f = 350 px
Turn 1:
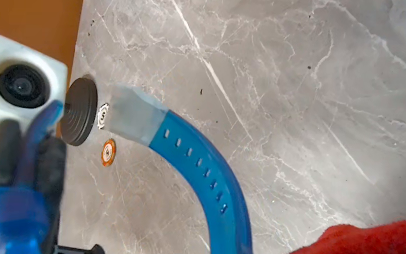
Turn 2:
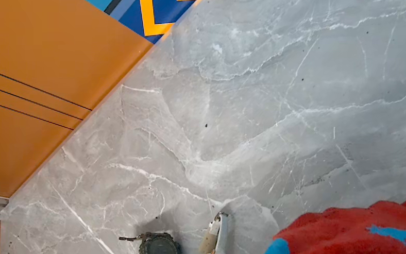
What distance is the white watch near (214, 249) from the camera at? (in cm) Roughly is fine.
38 cm or so.
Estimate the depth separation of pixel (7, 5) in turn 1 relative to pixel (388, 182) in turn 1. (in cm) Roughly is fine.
Approximately 49 cm.
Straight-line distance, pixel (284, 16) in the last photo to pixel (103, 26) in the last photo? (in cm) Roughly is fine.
roughly 31 cm
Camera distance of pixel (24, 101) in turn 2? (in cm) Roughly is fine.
The depth is 70 cm.
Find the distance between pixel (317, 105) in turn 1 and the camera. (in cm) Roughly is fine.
30 cm from the camera.
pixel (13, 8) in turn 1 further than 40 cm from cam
Yes
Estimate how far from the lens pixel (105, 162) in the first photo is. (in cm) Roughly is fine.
Estimated at 57 cm.
